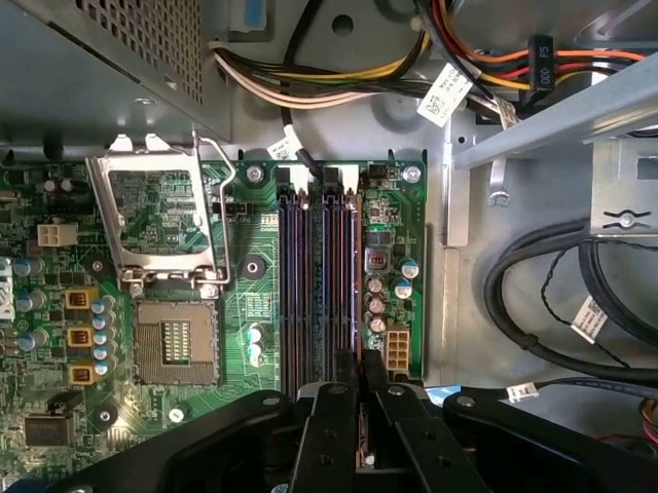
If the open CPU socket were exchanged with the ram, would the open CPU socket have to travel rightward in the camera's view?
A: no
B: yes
B: yes
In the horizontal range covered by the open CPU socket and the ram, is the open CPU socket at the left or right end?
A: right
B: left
B: left
